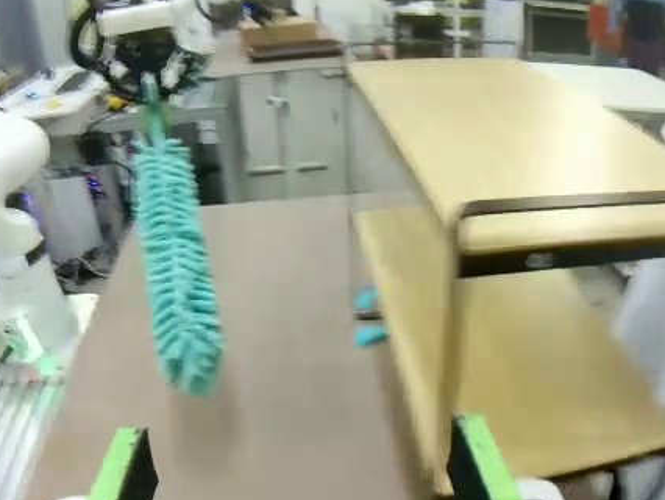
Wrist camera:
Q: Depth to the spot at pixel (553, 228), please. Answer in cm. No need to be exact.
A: 25 cm
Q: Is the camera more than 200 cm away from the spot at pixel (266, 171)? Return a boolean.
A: True
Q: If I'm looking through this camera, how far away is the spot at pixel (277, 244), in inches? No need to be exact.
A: 37 in
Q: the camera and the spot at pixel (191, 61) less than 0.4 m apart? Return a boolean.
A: False
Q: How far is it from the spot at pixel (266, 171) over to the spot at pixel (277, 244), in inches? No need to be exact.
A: 100 in
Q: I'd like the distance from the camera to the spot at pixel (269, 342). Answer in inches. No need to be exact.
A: 28 in
